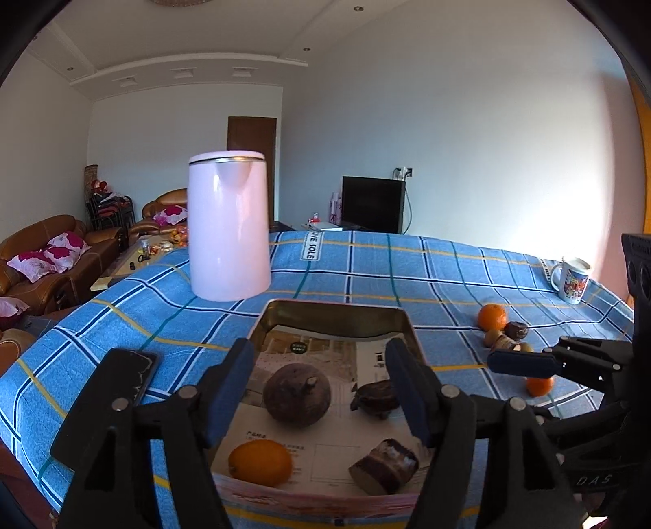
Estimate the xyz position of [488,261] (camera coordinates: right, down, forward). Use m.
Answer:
(0.382, -0.038, 0.467)

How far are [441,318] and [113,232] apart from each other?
11.645 feet

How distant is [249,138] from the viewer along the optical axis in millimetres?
3710

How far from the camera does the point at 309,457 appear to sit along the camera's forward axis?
5.53 inches

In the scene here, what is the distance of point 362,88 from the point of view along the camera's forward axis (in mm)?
1863

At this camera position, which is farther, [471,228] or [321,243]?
[471,228]

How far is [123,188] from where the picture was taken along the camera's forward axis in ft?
9.531

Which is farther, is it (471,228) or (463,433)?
(471,228)

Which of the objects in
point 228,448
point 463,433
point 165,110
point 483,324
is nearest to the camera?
point 463,433

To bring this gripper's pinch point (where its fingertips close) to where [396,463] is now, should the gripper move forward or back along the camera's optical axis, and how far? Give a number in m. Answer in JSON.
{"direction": "back", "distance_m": 0.029}

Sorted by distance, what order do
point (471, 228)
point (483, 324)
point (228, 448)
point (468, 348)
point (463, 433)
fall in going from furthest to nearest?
1. point (471, 228)
2. point (483, 324)
3. point (468, 348)
4. point (228, 448)
5. point (463, 433)

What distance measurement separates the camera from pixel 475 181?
1.205 metres

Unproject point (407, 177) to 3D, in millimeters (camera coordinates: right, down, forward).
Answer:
(676, -767, 1690)

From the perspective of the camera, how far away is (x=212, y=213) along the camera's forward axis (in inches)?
12.04

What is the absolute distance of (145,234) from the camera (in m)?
2.635

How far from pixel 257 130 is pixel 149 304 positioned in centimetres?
440.8

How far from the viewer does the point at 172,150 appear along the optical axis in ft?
10.267

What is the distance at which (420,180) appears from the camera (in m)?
1.595

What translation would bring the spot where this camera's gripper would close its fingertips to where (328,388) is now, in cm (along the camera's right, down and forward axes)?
(0.7, 4.3, 3.4)

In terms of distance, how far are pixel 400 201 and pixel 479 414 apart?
171.4cm

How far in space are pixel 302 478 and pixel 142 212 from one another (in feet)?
13.250

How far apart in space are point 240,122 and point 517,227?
13.897 feet

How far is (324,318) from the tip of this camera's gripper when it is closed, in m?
0.139

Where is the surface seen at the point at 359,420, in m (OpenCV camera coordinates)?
(0.033, 0.112, 0.172)

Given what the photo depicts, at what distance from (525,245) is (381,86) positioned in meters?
1.727

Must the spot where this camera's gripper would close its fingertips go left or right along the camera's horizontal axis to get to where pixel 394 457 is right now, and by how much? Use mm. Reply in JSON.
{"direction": "right", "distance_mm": 41}

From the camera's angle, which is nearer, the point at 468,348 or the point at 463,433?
the point at 463,433
